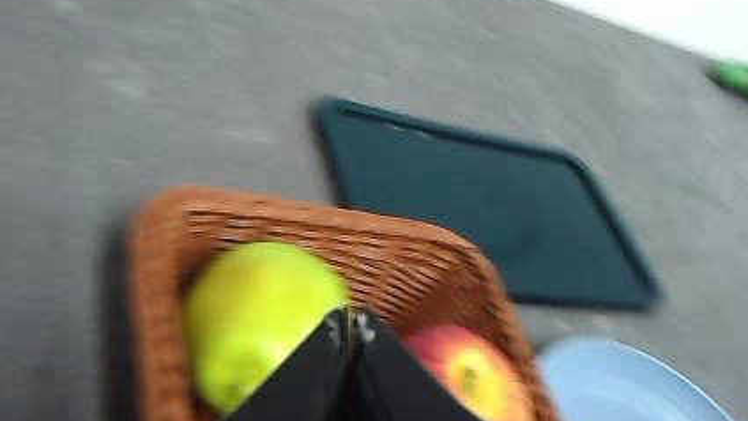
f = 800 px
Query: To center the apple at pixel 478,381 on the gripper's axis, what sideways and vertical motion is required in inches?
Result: 2.1 inches to the right, then 5.1 inches down
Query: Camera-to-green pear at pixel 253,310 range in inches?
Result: about 12.3 inches
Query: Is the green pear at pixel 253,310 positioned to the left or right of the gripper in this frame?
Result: left
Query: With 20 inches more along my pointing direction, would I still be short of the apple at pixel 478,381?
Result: no
